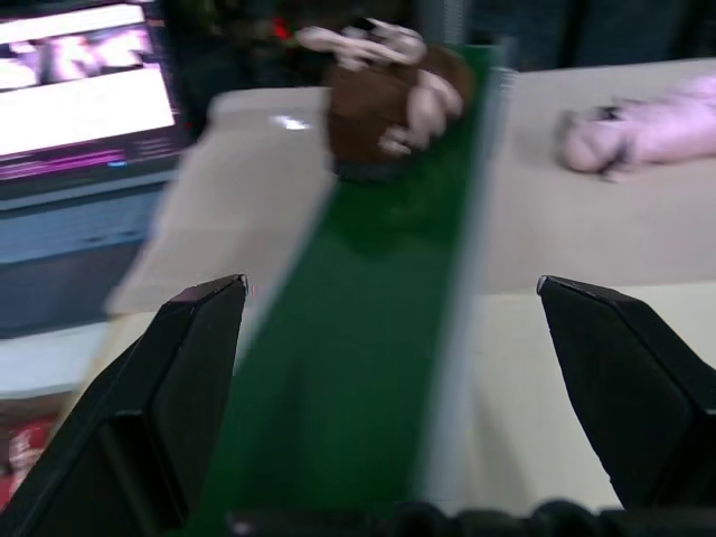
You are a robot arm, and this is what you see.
Operator: what is distance of the shoe near (x=386, y=101) to the camera
(A) 26.3 centimeters (B) 5.1 centimeters (C) 8.9 centimeters (D) 15.3 centimeters
Robot: A
Operator: Can you tell if the point at (x=394, y=163) is closer to the camera than the point at (x=7, y=76)?
(A) No (B) Yes
Robot: B
Operator: At what distance from the camera does the point at (x=655, y=368) appear?
(A) 4.5 centimeters (B) 6.6 centimeters (C) 9.7 centimeters (D) 3.1 centimeters
Robot: B
Operator: Is the point at (x=610, y=130) further away from the camera than the point at (x=392, y=175)?
(A) No (B) Yes
Robot: B
Operator: Checking: how far is the point at (x=642, y=350) from my camera right now?
(A) 4.7 centimeters (B) 6.9 centimeters
Robot: B
